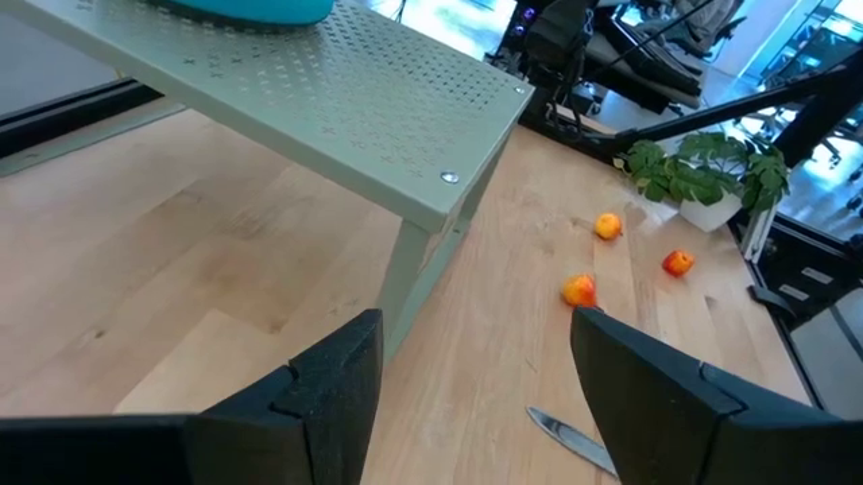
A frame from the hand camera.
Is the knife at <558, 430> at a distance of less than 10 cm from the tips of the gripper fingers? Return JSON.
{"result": false}
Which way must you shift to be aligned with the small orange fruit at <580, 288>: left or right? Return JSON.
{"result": "right"}
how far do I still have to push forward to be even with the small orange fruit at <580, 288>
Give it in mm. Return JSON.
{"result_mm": 268}
